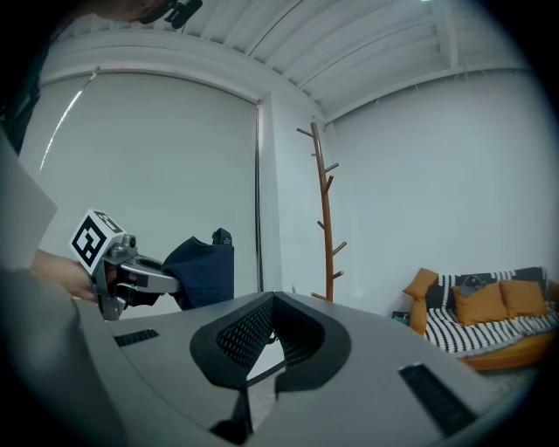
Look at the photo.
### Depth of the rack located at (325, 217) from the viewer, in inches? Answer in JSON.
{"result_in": 21.8}

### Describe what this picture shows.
A wide-angle view past a gripper shows a white-walled room with a handheld device bearing a square marker and a dark blue cloth on the left, a wooden coat stand, and a sofa with striped fabric and orange cushions on the right.

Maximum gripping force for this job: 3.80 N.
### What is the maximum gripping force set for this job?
3.80 N

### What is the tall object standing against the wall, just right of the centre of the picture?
It is a wooden coat stand with short pegs.

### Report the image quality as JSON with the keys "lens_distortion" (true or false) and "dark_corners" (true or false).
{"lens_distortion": true, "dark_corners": true}

